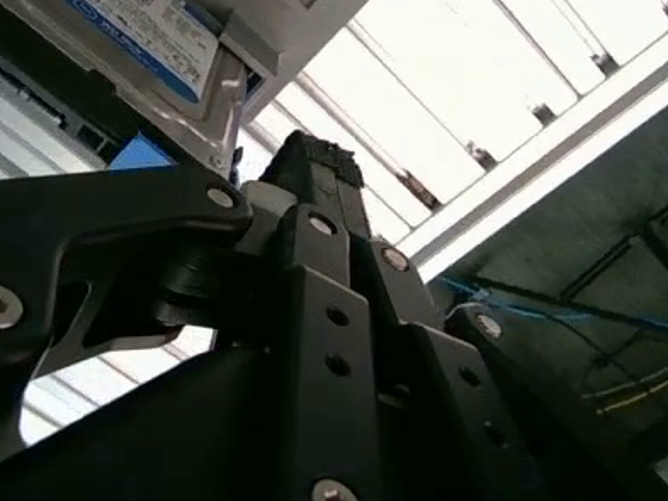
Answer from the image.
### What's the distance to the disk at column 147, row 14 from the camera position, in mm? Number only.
260

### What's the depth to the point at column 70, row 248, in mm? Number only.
84

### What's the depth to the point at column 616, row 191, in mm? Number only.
1369

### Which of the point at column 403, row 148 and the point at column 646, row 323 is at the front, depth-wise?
point at column 403, row 148

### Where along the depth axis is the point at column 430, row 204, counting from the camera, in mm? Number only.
412

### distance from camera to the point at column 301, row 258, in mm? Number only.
107

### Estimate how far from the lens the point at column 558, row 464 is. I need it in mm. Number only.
103

